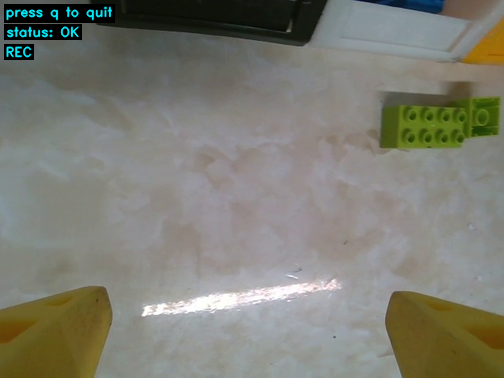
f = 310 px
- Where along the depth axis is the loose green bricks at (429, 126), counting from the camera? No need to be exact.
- 233 millimetres.
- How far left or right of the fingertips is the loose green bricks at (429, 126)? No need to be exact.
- 137 millimetres right.
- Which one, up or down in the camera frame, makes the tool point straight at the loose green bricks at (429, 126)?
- Up.
